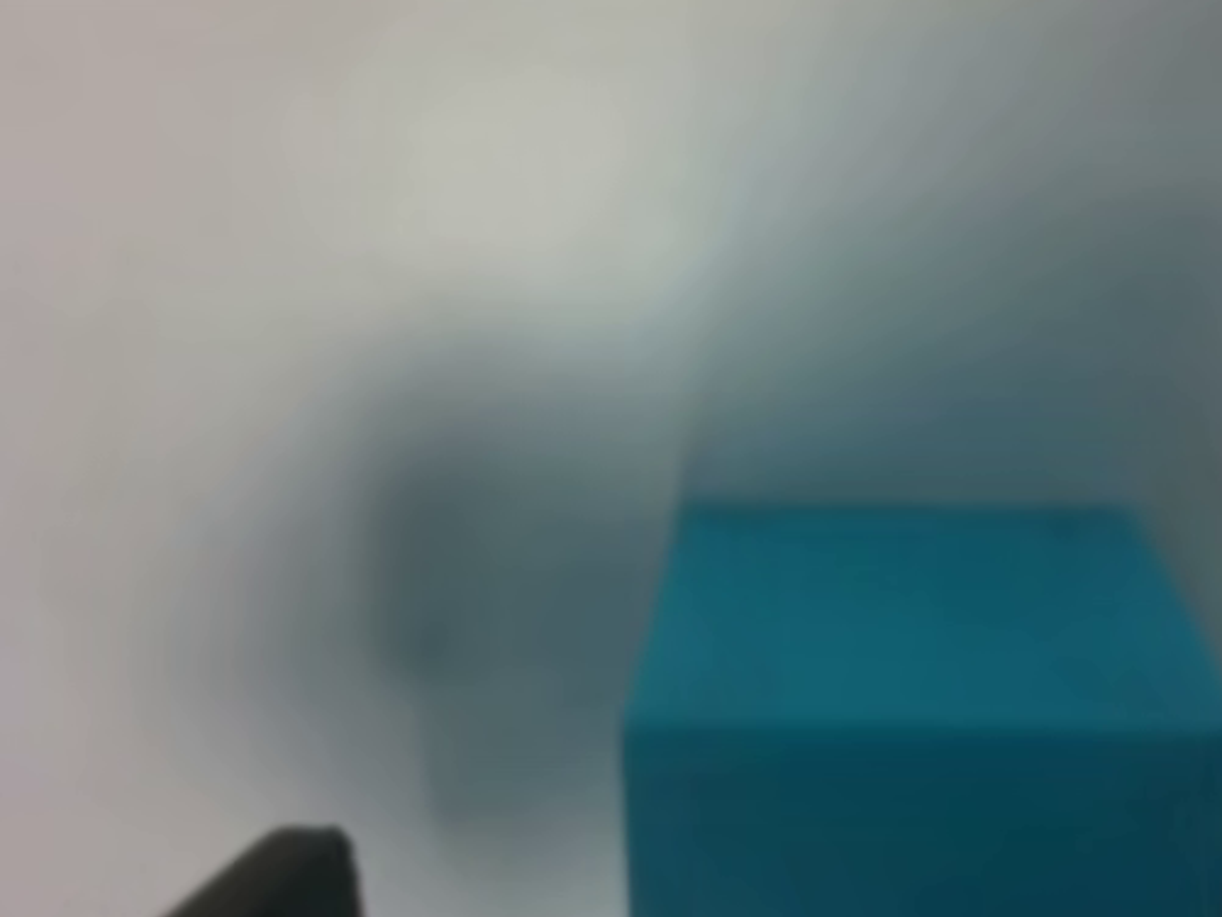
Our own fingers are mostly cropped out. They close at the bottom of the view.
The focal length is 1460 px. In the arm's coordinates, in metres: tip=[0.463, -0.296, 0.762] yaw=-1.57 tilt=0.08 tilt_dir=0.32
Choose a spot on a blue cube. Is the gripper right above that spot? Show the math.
Blue cube: pixel (928, 779)
Spot straight below the gripper: (832, 896)
Error right in the image ~ 0.006 m
Error up in the image ~ 0.021 m
Image right, in the arm's axes = (cos(yaw), sin(yaw)) = (cos(-1.57), sin(-1.57)) = (0.001, -1.000)
Image up, in the arm's axes = (-sin(yaw), cos(yaw)) = (1.000, 0.001)
Move = error right * image right + error up * image up = 0.006 * (0.001, -1.000) + 0.021 * (1.000, 0.001) = (0.021, -0.006) m
Target = tip + move = (0.463, -0.296) + (0.021, -0.006) = (0.484, -0.302) m
Length of the move = sqrt(0.021**2 + (-0.006)**2) = 0.022 m
Lined up (within 0.02 m)? 0.022 >= 0.02, so no
